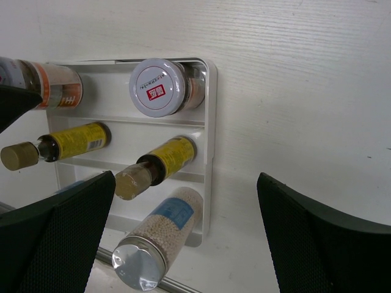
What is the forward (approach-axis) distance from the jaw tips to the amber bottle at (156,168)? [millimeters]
Estimated 65 mm.
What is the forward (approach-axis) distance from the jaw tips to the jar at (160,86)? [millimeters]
Estimated 126 mm.
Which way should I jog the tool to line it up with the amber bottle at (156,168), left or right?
Left for the amber bottle at (156,168).
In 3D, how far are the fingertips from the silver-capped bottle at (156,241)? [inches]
About 6 in.
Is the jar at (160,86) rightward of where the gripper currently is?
No.
